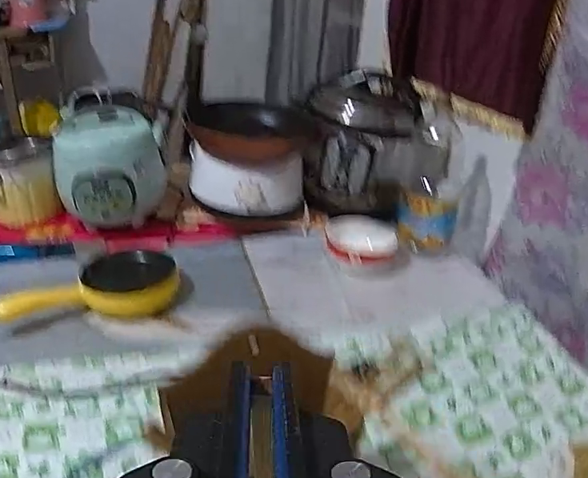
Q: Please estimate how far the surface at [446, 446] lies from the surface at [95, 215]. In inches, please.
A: 27.2 inches
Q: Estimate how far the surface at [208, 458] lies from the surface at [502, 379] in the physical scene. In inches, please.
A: 23.4 inches
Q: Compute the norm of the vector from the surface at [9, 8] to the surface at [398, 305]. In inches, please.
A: 74.0 inches
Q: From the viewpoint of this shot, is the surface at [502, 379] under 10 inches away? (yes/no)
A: no
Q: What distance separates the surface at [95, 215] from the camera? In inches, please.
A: 33.2 inches
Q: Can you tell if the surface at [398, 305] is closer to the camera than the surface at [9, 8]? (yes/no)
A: yes
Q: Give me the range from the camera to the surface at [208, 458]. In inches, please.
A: 3.3 inches
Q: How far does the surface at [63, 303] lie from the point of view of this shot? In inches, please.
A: 25.4 inches
